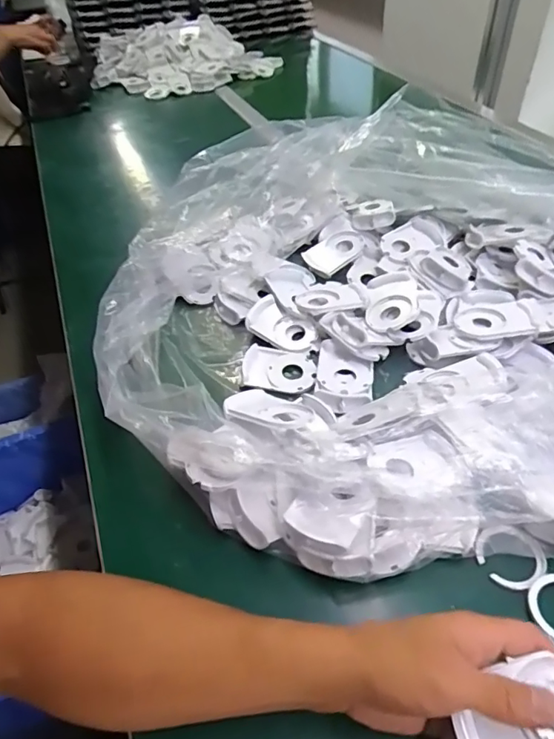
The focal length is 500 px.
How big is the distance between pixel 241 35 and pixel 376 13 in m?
0.681

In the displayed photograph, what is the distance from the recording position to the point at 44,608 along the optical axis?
32.1cm

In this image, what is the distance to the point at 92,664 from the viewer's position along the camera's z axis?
31.0 cm

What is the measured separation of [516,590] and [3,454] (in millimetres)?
807

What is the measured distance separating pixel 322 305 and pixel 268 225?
6.83 inches

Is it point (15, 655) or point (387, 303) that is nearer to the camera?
point (15, 655)

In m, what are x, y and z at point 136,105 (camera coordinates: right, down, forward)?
(-0.360, -0.675, 1.291)

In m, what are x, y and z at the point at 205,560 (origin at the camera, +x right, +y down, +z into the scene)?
(-0.061, 0.163, 0.431)

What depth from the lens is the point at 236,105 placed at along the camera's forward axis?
4.438ft

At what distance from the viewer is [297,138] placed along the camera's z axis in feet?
2.456

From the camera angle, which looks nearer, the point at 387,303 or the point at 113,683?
the point at 113,683

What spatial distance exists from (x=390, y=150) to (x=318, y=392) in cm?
45.5

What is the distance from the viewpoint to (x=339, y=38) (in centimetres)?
214.6

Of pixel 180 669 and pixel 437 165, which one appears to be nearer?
pixel 180 669

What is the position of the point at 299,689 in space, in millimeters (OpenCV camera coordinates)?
(13, 189, 299)

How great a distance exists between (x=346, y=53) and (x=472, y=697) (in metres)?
2.365

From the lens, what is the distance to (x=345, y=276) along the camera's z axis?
0.658 metres

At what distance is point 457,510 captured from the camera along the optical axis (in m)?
0.375

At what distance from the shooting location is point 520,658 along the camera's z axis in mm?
301

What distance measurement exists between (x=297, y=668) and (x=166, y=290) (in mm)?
433

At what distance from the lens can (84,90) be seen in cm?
134.6

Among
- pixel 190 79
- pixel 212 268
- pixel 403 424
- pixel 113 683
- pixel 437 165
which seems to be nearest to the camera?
pixel 113 683

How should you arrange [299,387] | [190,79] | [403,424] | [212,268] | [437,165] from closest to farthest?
1. [403,424]
2. [299,387]
3. [212,268]
4. [437,165]
5. [190,79]
